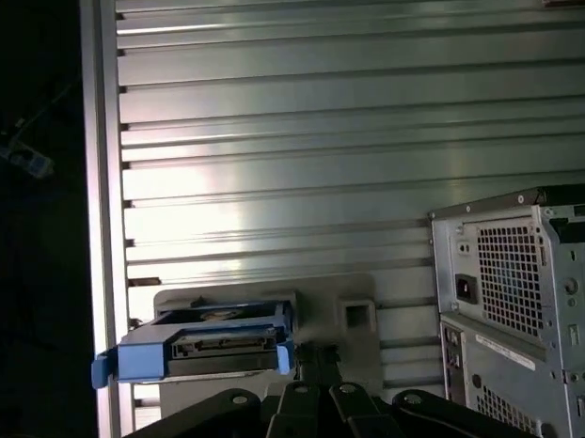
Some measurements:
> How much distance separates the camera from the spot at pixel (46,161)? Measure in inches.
47.1 in
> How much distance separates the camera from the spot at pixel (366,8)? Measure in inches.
15.4 in
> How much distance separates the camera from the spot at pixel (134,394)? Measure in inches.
14.4 in
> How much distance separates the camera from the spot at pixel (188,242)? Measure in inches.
14.8 in
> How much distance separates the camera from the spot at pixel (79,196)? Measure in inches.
47.2 in
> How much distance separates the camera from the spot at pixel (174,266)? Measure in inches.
14.7 in
